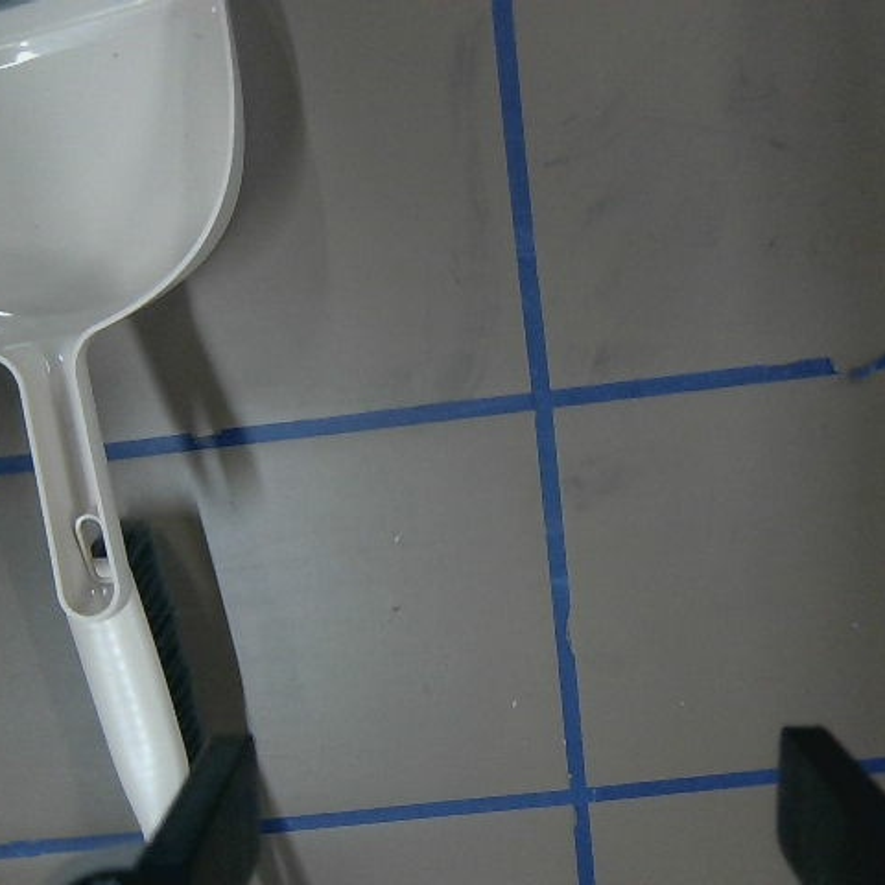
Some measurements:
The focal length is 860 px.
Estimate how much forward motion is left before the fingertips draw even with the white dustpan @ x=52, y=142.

Close to 11.2 inches.

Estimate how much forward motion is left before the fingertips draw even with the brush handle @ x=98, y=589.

Close to 8.7 inches.

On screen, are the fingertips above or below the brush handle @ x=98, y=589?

The fingertips appear below the brush handle @ x=98, y=589 in the frame.

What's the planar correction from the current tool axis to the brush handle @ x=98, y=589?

The gripper should go 6.8 inches to the left and 1.2 inches down.

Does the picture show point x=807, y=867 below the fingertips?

Yes.

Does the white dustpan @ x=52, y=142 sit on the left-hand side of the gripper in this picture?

yes

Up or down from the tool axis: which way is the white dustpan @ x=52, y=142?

Go up.

